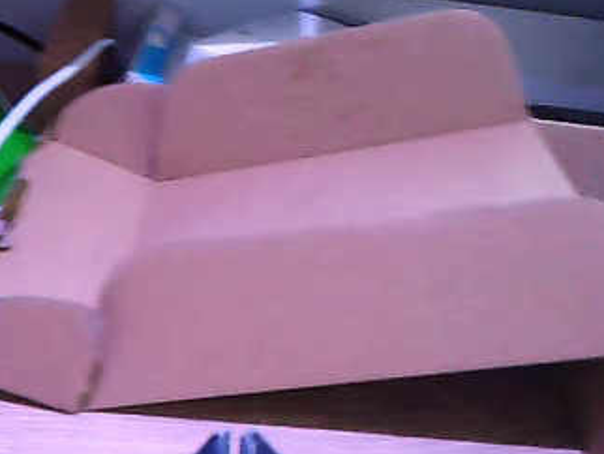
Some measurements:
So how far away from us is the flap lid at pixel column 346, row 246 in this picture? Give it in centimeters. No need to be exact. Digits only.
28

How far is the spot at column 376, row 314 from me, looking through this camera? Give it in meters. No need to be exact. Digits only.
0.28

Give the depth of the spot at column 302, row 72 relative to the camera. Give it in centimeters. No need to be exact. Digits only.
44

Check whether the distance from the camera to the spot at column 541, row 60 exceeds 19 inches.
yes

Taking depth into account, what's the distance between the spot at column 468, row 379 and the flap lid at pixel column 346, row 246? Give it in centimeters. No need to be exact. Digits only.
12

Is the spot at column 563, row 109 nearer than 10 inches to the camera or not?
no

